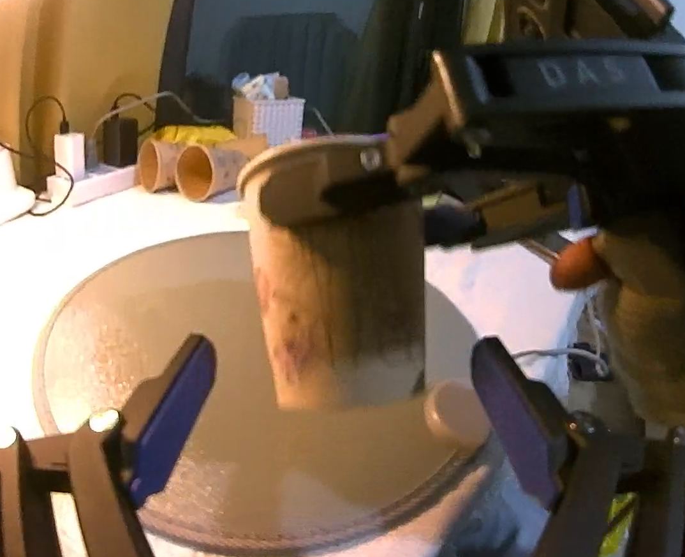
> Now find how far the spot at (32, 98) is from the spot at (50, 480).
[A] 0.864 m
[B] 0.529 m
B
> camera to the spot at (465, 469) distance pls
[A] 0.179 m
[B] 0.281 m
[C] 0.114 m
A
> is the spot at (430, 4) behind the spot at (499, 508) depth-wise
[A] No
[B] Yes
B
